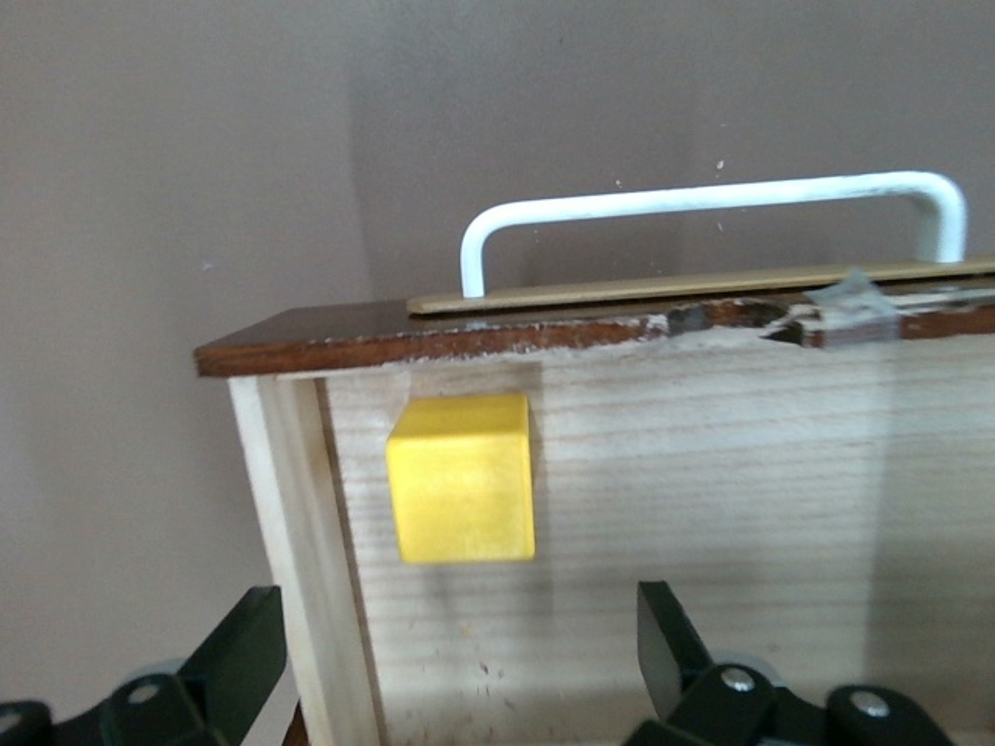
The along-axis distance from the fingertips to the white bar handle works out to 2.4 cm.
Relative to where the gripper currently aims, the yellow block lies 0.3 cm to the left and 3.2 cm up.
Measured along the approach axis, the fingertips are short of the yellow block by 3.4 cm.
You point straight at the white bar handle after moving 14.0 cm to the right and 11.0 cm up.
